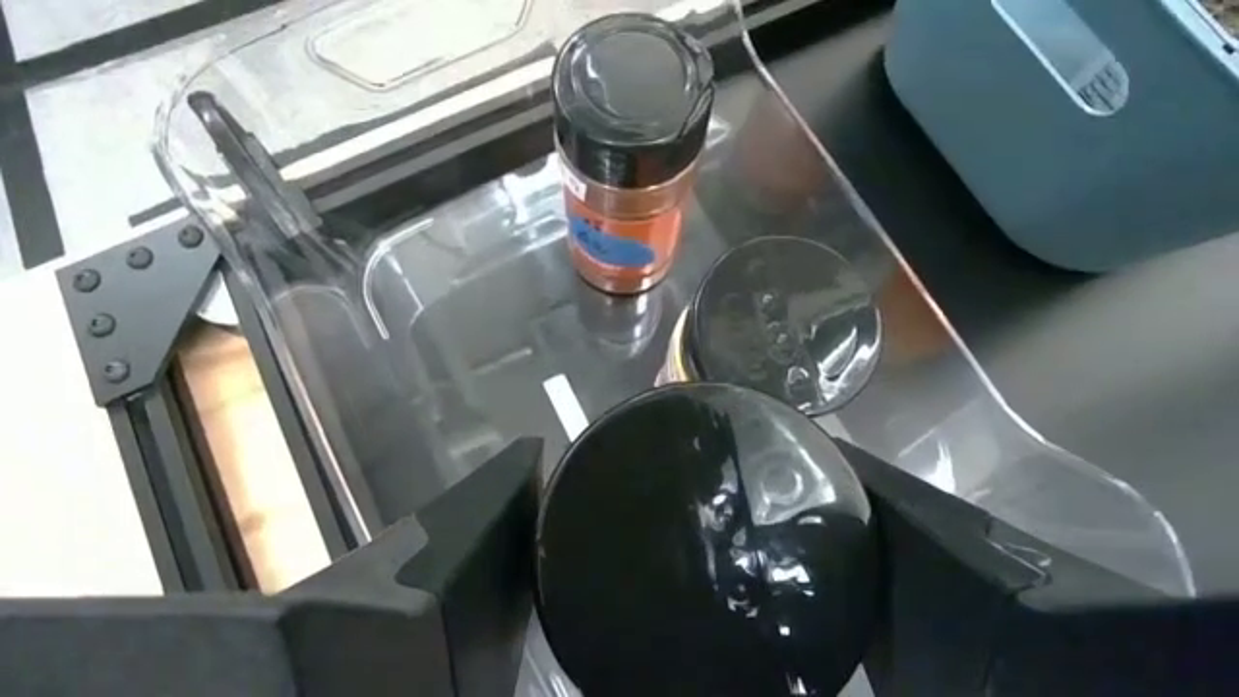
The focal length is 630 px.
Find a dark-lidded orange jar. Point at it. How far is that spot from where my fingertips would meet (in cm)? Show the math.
Where the fingertips would meet: pixel (683, 464), depth ≈ 11.0 cm
Dark-lidded orange jar: pixel (634, 68), depth ≈ 16.9 cm
Forward = object depth - fingertip depth = 16.9 - 11.0 = 5.9 cm
Right of the fingertips ≈ -0.8 cm
Down from the fingertips ≈ -9.6 cm
Straight-line distance = √(forward² + right² + down²) = √(5.9² + (-0.8)² + (-9.6)²) = 11.3 cm
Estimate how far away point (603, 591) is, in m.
0.076
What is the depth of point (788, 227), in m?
0.277
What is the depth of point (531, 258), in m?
0.268
